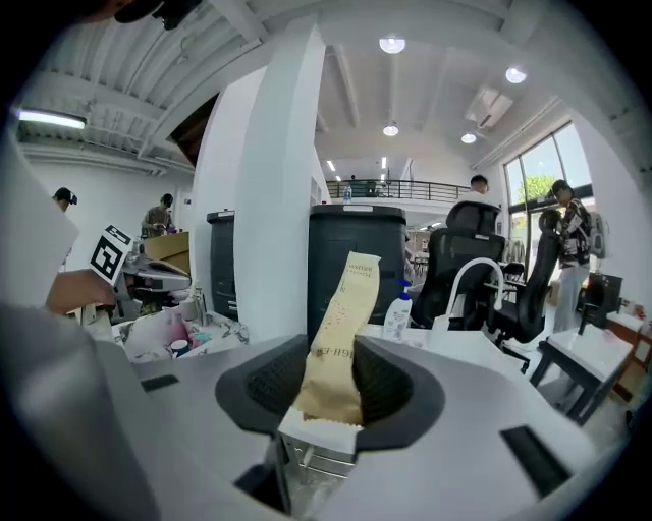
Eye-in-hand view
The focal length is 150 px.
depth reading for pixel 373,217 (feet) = 2.3
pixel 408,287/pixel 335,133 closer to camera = pixel 408,287
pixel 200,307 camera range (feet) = 1.8
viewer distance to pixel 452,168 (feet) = 14.1
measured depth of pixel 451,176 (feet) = 14.5
